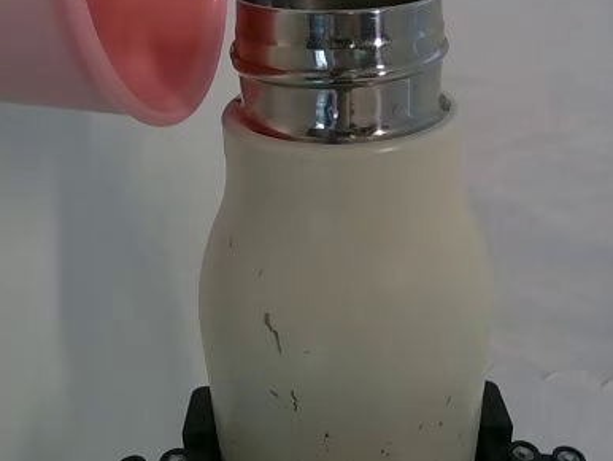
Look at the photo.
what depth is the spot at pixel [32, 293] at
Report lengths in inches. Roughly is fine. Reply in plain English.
About 8 inches from the camera.
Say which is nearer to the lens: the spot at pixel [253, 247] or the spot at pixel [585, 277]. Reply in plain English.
The nearer one is the spot at pixel [253, 247].
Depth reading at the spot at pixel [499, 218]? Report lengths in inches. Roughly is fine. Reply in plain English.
Its depth is about 17 inches.
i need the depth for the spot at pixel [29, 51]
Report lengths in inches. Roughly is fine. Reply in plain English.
It's roughly 4 inches from the lens.
